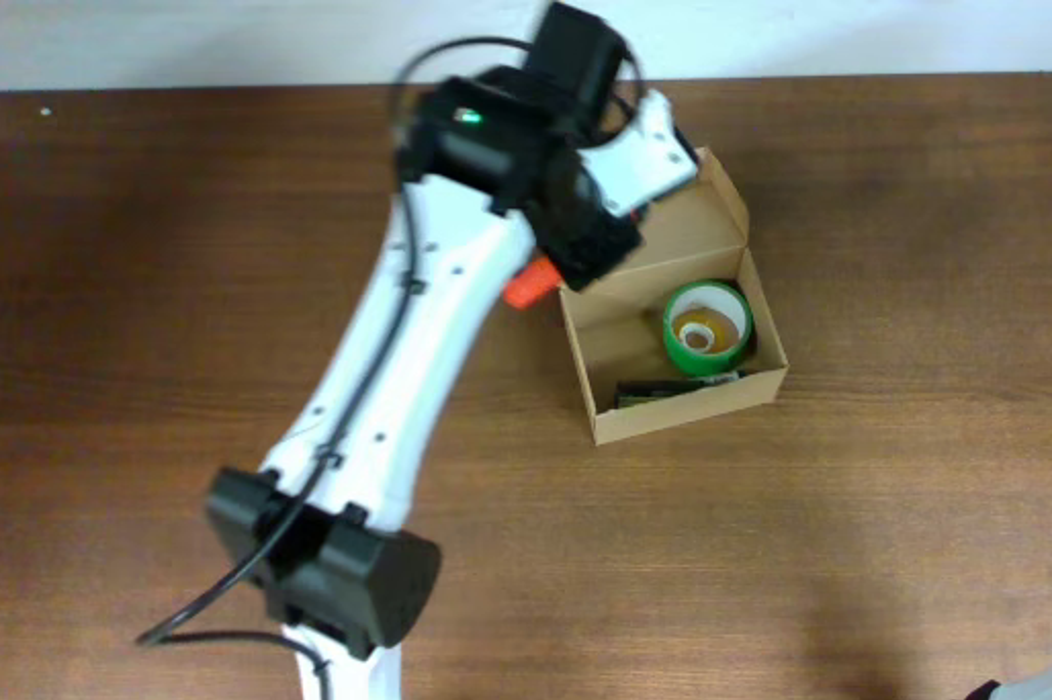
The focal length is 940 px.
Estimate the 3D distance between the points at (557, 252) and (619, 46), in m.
0.15
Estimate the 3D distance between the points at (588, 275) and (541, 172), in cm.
17.1
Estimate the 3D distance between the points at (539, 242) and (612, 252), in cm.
5.4
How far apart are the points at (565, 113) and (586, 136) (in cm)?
6.3
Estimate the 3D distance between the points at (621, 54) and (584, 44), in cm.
4.3
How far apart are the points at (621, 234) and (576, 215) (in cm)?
5.4
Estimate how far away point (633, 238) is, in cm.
64.8
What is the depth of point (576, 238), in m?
0.64
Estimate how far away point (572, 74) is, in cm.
53.5
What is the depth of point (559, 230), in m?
0.61
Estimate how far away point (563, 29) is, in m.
0.54
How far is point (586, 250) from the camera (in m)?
0.66
